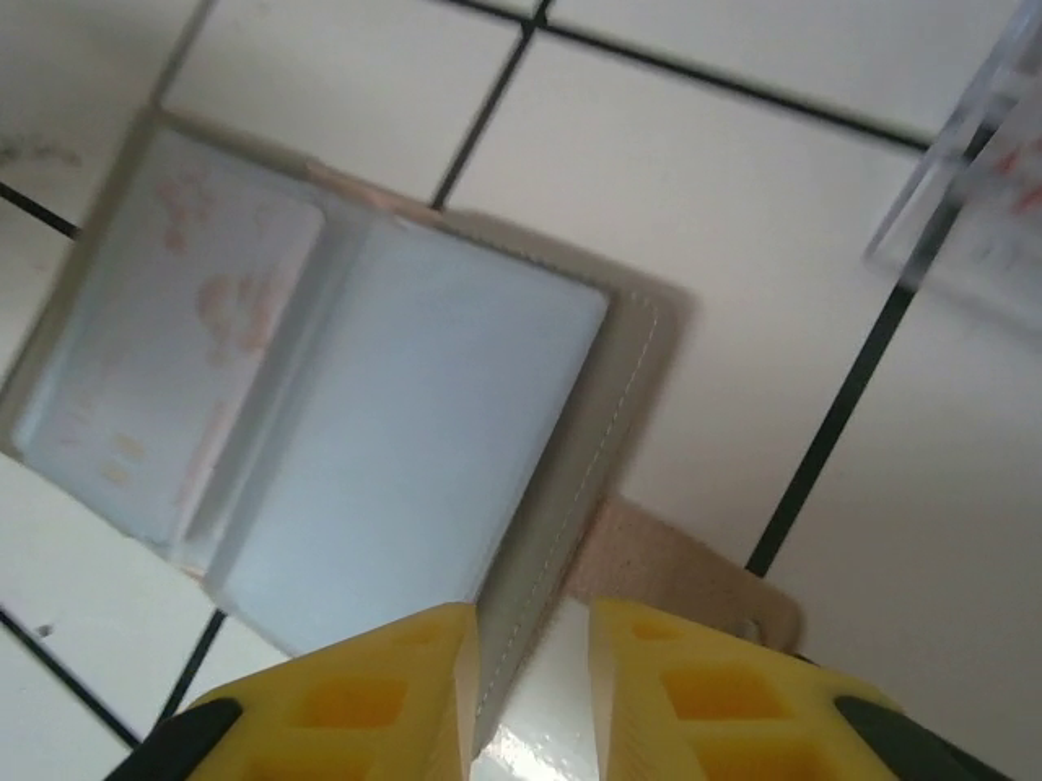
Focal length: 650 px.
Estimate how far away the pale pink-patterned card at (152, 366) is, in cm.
16.6
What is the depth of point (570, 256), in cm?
14.1
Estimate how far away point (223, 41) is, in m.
0.18
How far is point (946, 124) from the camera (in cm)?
12.3
